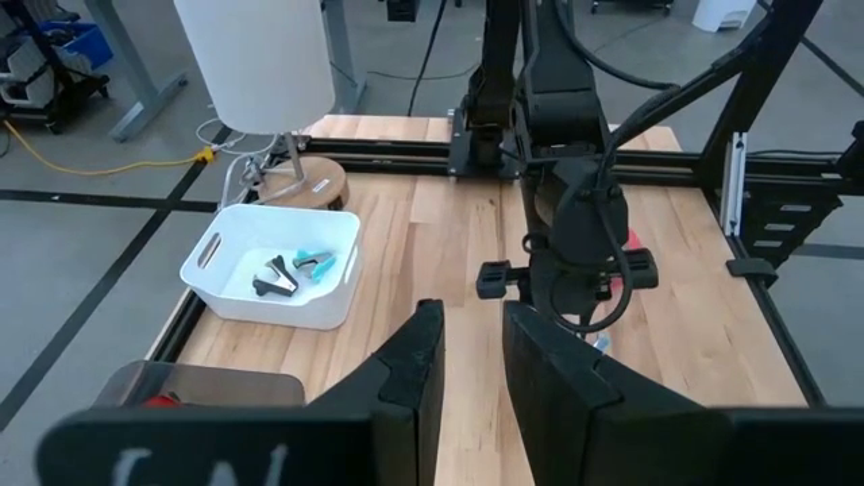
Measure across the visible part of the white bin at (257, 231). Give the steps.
Real size ≈ 15.5 cm
Edges: (266, 322), (275, 206)
Apparent size = √((275 − 266)² + (322 − 206)²) = 116 px
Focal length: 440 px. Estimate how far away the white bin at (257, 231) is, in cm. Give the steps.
Distance = focal length × real size / apparent size = 440 × 15.5 / 116 = 58.8 cm
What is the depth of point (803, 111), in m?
2.409
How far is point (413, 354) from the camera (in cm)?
7.5
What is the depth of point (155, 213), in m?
1.978
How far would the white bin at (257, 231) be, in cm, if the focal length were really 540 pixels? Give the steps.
Distance = focal length × real size / apparent size = 540 × 15.5 / 116 = 72.2 cm
